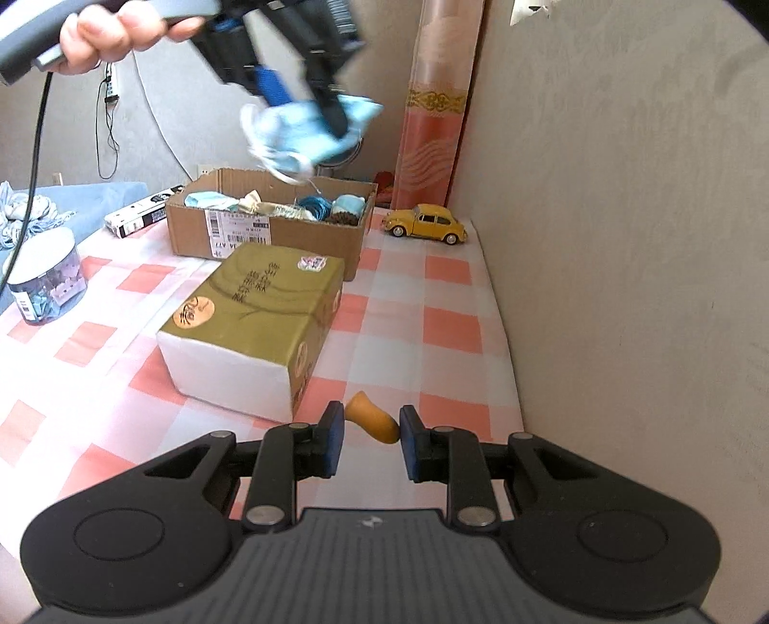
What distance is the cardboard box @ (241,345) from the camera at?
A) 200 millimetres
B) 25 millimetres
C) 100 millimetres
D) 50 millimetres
A)
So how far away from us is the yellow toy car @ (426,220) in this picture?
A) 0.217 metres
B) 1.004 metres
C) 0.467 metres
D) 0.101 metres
C)
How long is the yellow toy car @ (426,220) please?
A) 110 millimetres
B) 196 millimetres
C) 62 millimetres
A)
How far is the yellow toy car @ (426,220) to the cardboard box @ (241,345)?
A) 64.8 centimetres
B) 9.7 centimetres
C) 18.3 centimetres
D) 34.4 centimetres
D)
